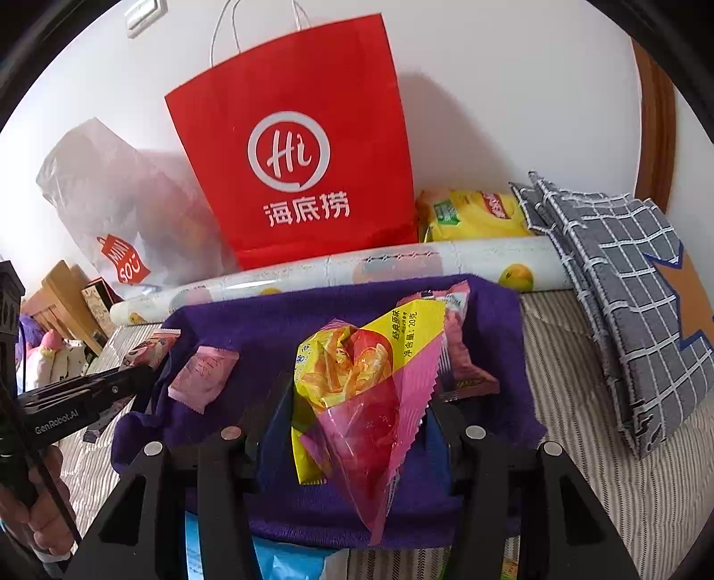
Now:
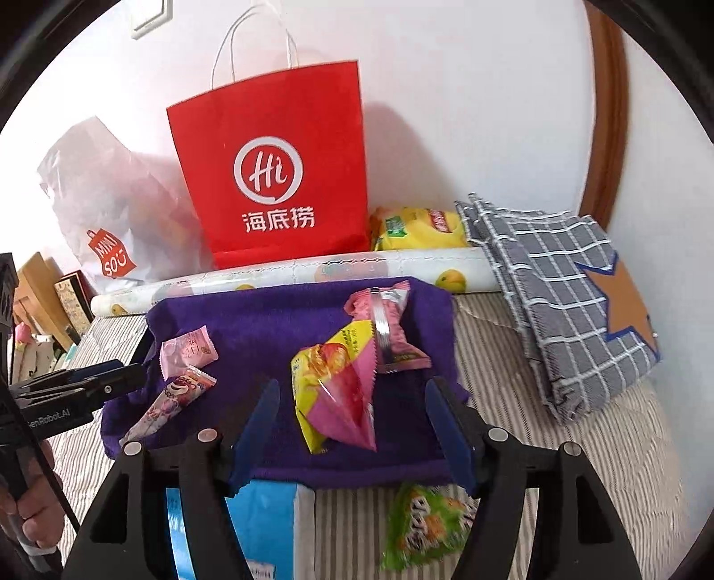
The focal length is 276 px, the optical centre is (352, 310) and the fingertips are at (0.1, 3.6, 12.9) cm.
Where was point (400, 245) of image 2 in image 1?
[454, 234]
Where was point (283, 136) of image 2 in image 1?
[301, 109]
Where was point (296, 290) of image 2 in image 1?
[330, 293]
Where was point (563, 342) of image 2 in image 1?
[645, 356]
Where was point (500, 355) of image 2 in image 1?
[574, 369]
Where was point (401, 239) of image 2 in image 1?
[454, 227]
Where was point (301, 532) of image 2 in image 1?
out of view
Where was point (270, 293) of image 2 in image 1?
[299, 297]
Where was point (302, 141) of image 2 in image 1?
[325, 113]
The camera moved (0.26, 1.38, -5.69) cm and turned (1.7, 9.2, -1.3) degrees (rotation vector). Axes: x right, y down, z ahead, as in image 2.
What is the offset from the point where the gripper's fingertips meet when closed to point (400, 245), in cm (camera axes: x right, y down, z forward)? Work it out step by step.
Same point in image 1: (454, 234)
Lens distortion: small
With the camera's turn undone = (454, 234) rotated by (-1.7, -9.2, 1.3) degrees = (407, 248)
Parallax in x = 407 - 400 = 7 px, too small to triangulate
Depth: about 34.7 cm
Right of the camera: about 6.3 cm
Down from the camera: about -8.4 cm
From the fingertips = (right, down, depth) - fingertips = (6.3, -8.4, 34.7) - (0.1, 3.6, 12.9) = (6.2, -12.0, 21.8) cm
Between the fingers? no
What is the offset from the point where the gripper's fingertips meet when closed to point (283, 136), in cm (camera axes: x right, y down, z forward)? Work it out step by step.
Same point in image 1: (301, 109)
Lens distortion: too large to triangulate
Depth: about 24.4 cm
Right of the camera: about -7.4 cm
Down from the camera: about -18.5 cm
From the fingertips = (right, down, depth) - fingertips = (-7.4, -18.5, 24.4) - (0.1, 3.6, 12.9) = (-7.5, -22.1, 11.5) cm
Between the fingers? no
